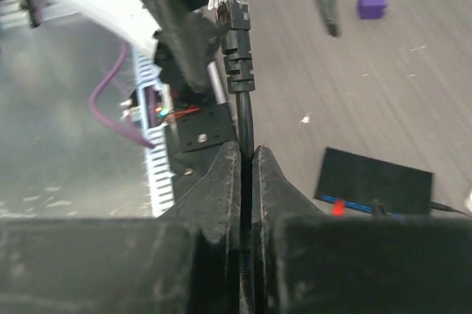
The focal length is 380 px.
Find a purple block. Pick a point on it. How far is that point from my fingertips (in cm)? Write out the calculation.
Where the fingertips would meet: pixel (248, 154), depth ≈ 14.9 cm
Purple block: pixel (370, 7), depth ≈ 63.9 cm
Ahead = object depth − fingertip depth = 63.9 − 14.9 = 49.0 cm
Right of the fingertips ≈ 19.7 cm
Down from the fingertips ≈ -19.0 cm
Straight-line distance = √(ahead² + right² + down²) = √(49.0² + 19.7² + (-19.0)²) = 56.1 cm
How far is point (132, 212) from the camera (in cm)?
48.7
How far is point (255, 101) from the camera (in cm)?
57.8
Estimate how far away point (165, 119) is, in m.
0.563
